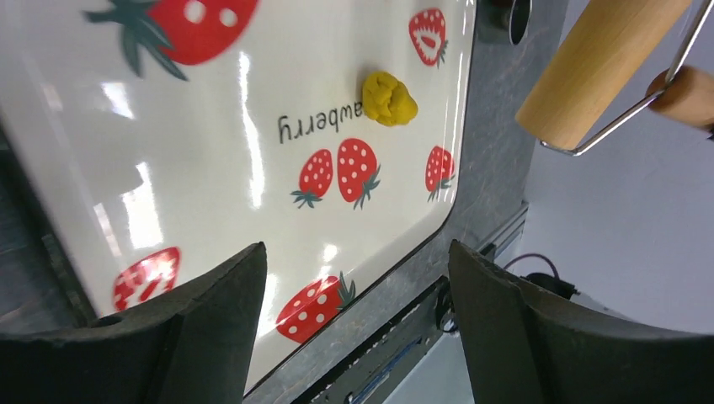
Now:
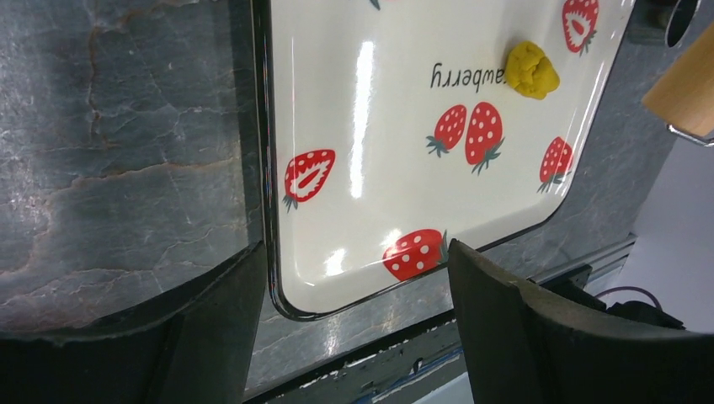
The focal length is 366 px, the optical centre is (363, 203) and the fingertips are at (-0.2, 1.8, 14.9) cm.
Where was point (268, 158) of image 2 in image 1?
[77, 301]
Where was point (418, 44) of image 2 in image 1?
[252, 103]
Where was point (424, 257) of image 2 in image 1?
[324, 308]
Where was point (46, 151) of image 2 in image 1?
out of view
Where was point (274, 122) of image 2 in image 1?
[71, 258]
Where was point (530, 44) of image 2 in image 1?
[380, 74]
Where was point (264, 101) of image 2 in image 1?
[42, 239]
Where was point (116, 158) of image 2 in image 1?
out of view
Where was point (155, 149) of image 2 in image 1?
out of view
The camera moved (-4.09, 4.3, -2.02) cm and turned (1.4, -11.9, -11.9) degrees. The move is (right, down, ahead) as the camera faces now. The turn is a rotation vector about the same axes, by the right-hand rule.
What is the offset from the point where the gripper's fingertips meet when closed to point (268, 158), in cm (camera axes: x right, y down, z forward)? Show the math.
Same point in image 1: (77, 301)
Lens distortion: small
Corrected for the turn = (77, 301) rotated by (-1.4, 11.9, 11.9) degrees = (170, 251)
Shift in x = 170 − 268 = -98 px
Pixels from centre = 170 − 363 = -193 px
Depth = (focal length × move right − pixels from centre × move ahead) ÷ shift = (366 × (-4.09) − (-193) × (-2.02)) ÷ (-98) = (-1496.94 − 389.86) ÷ (-98) = -1886.8 ÷ (-98) = 19.3 cm
Right of the camera = (x − centre x) × depth ÷ focal length = (268 − 363) × 19.3 ÷ 366 = -5.0 cm
Down from the camera = (y − centre y) × depth ÷ focal length = (158 − 203) × 19.3 ÷ 366 = -2.4 cm
Offset = (right, down, depth) − fingertips = (-5.0, -2.4, 19.3) − (-0.2, 1.8, 14.9) = (-4.8, -4.2, 4.4) cm
If I closed now, would that point be between the fingertips? no
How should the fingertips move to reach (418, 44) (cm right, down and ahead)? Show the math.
Same point in image 1: (252, 103)
Lens distortion: small
Corrected for the turn = (252, 103) rotated by (-1.4, 11.9, 11.9) degrees = (352, 104)
Shift in x = 352 − 418 = -66 px
Pixels from centre = 352 − 363 = -11 px
Depth = (focal length × move right − pixels from centre × move ahead) ÷ shift = (366 × (-4.09) − (-11) × (-2.02)) ÷ (-66) = (-1496.94 − 22.22) ÷ (-66) = -1519.16 ÷ (-66) = 23.0 cm
Right of the camera = (x − centre x) × depth ÷ focal length = (418 − 363) × 23.0 ÷ 366 = 3.5 cm
Down from the camera = (y − centre y) × depth ÷ focal length = (44 − 203) × 23.0 ÷ 366 = -10.0 cm
Offset = (right, down, depth) − fingertips = (3.5, -10.0, 23.0) − (-0.2, 1.8, 14.9) = (3.7, -11.8, 8.1) cm
If I closed now, would that point be between the fingertips? no
